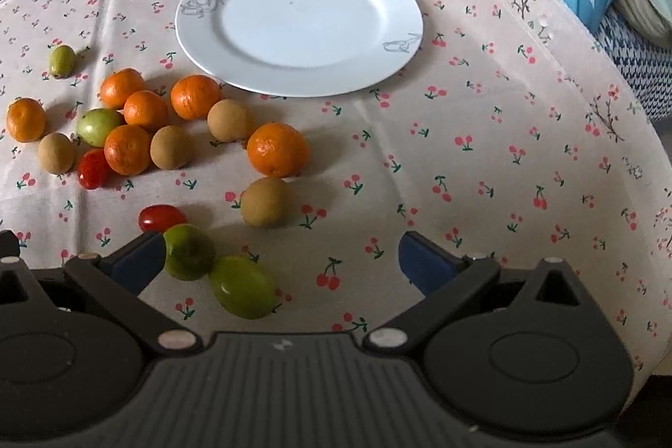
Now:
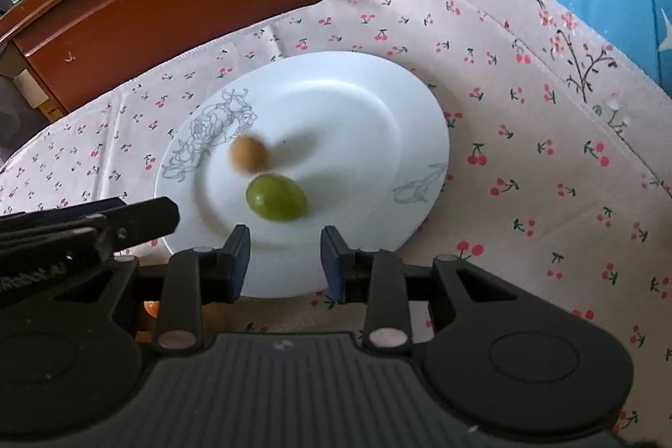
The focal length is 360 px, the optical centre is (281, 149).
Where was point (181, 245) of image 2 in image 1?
[207, 61]
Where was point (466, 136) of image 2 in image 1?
[431, 28]
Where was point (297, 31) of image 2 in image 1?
out of view
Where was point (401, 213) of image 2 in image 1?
[391, 57]
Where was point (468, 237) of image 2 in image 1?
[435, 84]
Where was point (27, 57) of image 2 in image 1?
out of view
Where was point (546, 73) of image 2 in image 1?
out of view
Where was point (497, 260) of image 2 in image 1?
[456, 102]
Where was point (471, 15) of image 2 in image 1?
out of view
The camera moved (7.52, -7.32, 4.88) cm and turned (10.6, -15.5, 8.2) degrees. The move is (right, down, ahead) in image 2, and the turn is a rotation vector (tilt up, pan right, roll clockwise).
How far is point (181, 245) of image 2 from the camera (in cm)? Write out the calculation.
Same point in image 1: (207, 61)
Lens distortion: small
Without the rotation = (207, 61) rotated by (-10.6, 15.5, -8.2) degrees = (299, 135)
Shift in x = 299 - 181 = 118 px
Pixels from centre = 299 - 281 = 18 px
Depth = (focal length × move right - pixels from centre × move ahead) / shift = (360 × 7.52 - 18 × 4.88) / 118 = (2707.2 - 87.84) / 118 = 2619.36 / 118 = 22.2 cm
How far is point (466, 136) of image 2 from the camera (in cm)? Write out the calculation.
Same point in image 1: (431, 28)
Lens distortion: too large to triangulate
Depth by eye ≈ 21.6 cm
